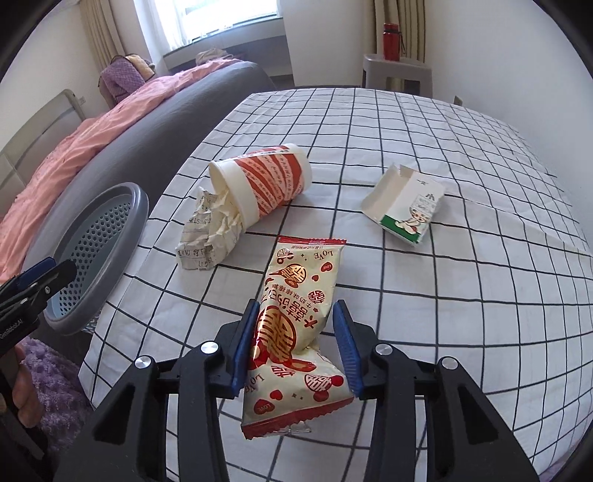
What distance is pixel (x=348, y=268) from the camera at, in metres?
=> ~0.180 m
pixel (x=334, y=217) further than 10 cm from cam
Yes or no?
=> yes
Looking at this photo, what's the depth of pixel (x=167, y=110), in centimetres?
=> ~51.4 cm
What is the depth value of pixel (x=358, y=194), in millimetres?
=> ~225 mm
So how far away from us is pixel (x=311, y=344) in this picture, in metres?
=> ~0.115 m
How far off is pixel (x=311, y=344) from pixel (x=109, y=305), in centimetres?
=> ~22.2 cm
